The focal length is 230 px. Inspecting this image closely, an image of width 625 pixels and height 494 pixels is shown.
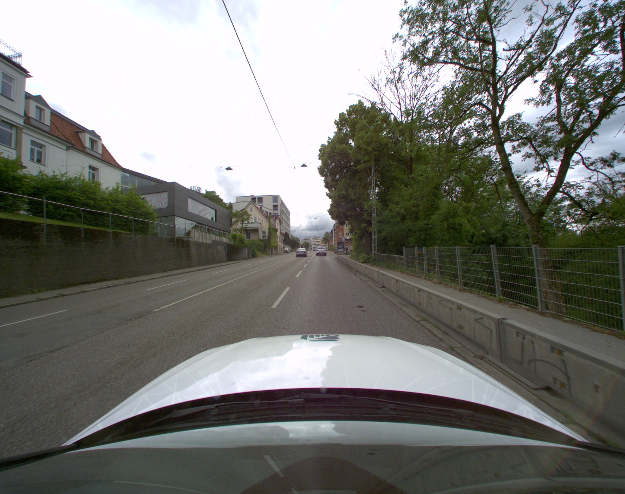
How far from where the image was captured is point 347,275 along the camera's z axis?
40.7 ft

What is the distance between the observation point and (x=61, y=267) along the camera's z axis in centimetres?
1067

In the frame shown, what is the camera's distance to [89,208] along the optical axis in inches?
578

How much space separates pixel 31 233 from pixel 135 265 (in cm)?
544

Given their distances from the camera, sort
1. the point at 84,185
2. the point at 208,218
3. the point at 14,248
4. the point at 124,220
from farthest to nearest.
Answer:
the point at 208,218, the point at 124,220, the point at 84,185, the point at 14,248

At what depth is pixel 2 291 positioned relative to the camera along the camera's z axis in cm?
858

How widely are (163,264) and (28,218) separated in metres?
7.15

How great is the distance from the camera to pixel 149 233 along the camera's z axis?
1656cm

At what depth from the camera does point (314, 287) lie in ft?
29.3

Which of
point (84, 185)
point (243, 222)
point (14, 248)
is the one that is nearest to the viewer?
point (14, 248)

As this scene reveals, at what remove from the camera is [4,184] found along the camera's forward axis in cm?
1073

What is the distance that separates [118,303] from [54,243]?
681 centimetres

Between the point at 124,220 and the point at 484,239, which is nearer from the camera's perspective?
the point at 124,220

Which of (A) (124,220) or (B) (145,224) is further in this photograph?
(B) (145,224)

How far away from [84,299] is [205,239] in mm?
19514

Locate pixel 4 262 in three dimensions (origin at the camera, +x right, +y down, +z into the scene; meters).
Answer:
(-11.78, 0.63, 8.81)

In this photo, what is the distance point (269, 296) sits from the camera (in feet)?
23.9

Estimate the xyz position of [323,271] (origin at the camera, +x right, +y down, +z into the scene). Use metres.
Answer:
(0.41, 1.60, 14.88)

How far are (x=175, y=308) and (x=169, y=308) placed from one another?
0.25 meters

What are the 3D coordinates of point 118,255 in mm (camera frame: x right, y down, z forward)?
(-11756, 574, 13895)

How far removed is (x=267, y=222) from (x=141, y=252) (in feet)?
144

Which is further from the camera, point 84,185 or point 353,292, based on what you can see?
point 84,185

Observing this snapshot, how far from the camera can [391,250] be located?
20.9m
